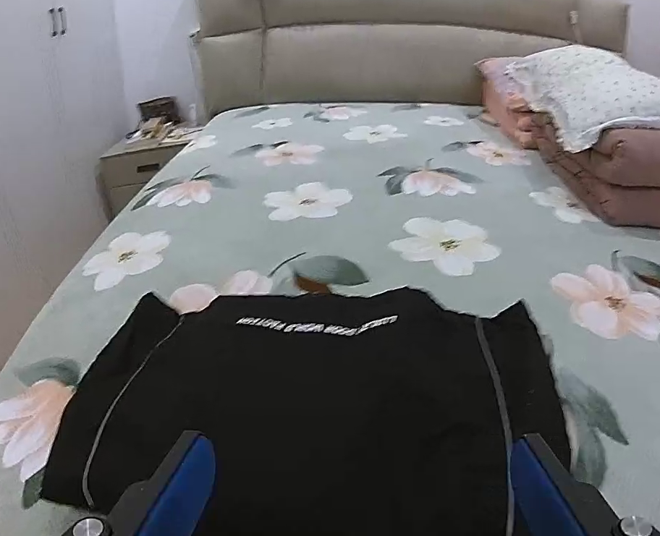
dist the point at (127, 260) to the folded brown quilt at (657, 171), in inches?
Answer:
44.1
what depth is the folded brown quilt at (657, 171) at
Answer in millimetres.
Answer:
774
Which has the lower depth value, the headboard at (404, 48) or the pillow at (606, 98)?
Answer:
pillow
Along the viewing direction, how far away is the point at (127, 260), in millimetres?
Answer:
784
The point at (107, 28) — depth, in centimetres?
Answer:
177.3
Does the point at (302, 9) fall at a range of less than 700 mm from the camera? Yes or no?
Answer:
No
